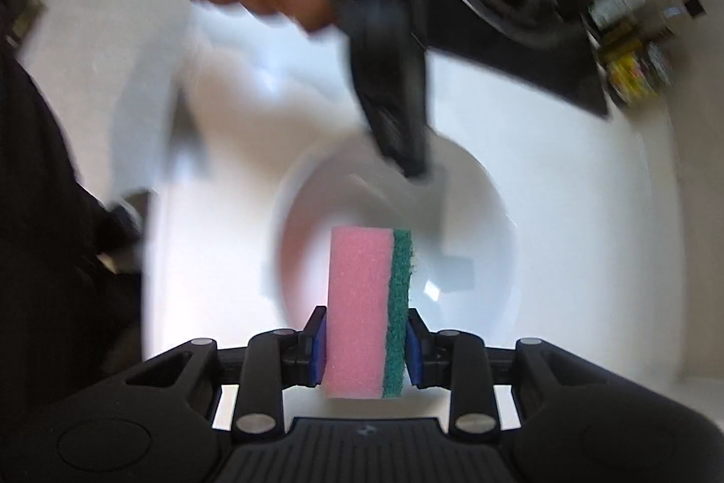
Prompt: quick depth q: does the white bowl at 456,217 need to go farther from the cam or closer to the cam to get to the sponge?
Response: closer

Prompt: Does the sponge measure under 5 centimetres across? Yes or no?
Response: yes

